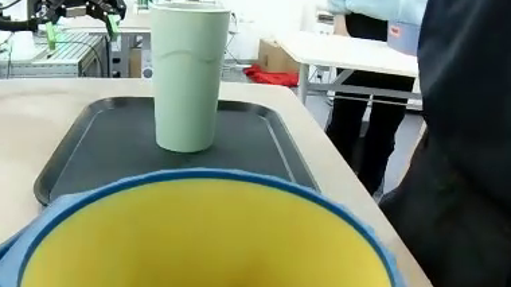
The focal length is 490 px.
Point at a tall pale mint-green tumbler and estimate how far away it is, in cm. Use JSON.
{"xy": [190, 31], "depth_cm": 46.7}
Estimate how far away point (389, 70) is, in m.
1.183
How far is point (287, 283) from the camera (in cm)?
12.3
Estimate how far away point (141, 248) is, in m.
0.122
